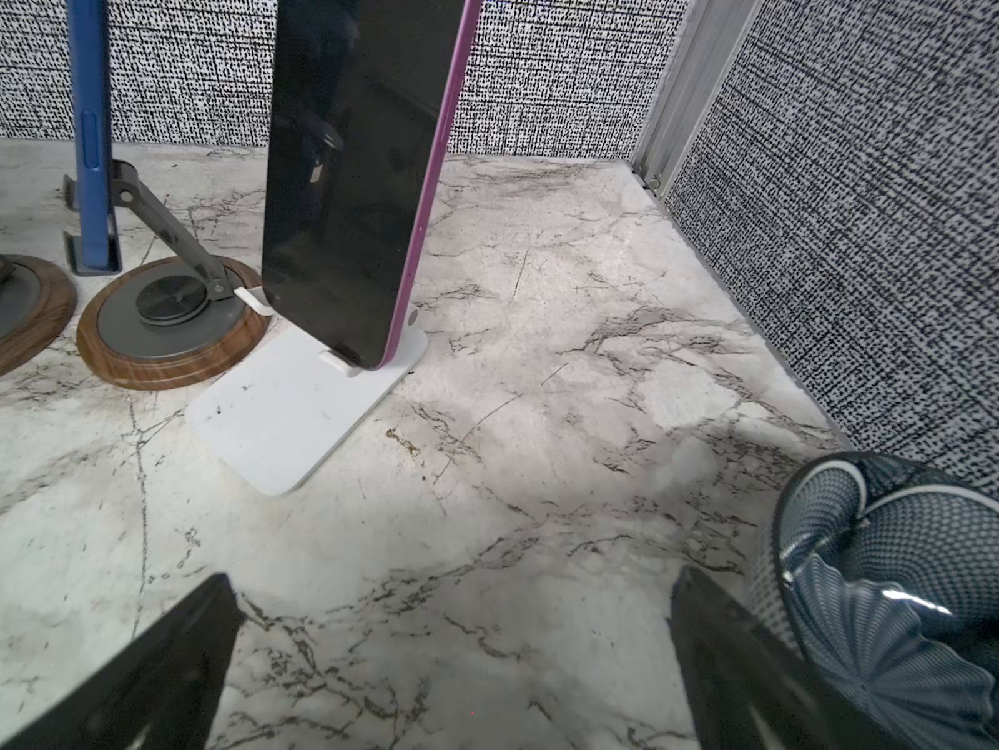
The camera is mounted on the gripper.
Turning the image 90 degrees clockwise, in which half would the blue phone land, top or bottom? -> top
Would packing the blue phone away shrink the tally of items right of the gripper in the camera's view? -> no
